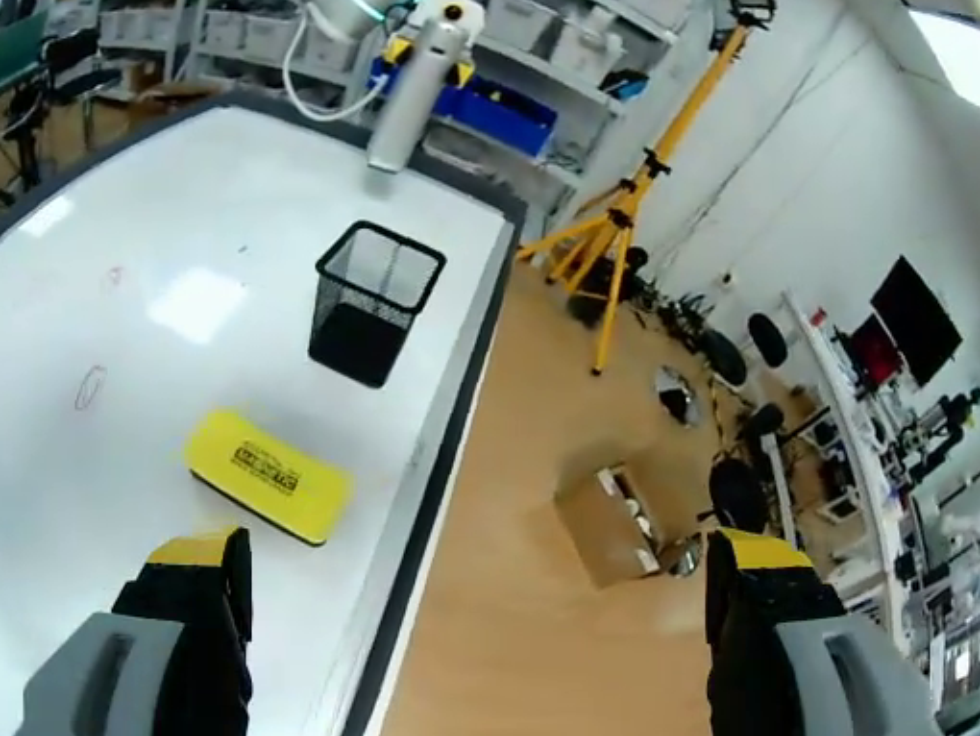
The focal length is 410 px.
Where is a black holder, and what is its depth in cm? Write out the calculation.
Pixel: (377, 275)
Edges: (329, 368), (396, 233)
Size in the image = √((396 − 329)² + (368 − 233)²) = 151 px
Actual size ≈ 12.0 cm
Distance from the camera = focal length × actual size ÷ size in the image = 410 × 12.0 ÷ 151 = 32.6 cm
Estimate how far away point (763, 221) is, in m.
2.026
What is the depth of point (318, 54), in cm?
145.1
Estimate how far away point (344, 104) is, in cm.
160.3
